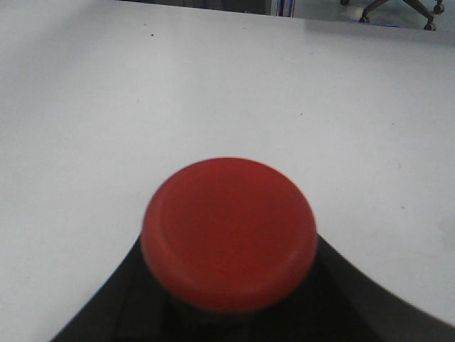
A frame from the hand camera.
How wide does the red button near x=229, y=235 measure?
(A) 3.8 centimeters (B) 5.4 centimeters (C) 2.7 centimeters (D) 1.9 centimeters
A
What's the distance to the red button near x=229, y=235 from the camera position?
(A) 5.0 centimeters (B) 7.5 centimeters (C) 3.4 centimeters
B
